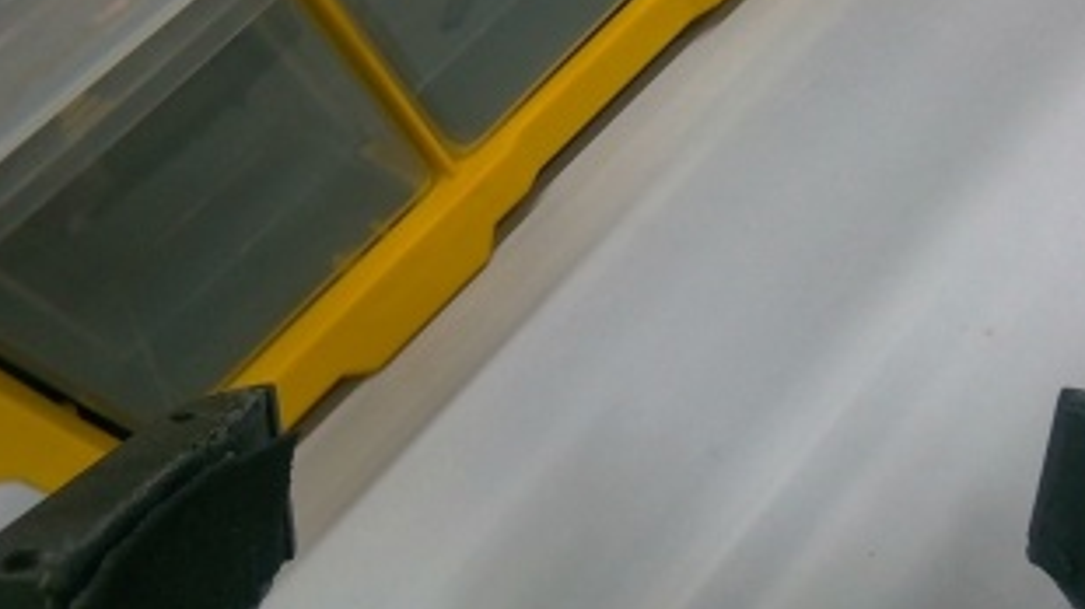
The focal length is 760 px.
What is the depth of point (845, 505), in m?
0.145
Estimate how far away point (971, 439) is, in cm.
14.2
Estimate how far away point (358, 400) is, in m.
0.231
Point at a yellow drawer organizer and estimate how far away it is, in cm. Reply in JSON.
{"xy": [460, 99], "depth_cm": 22.6}
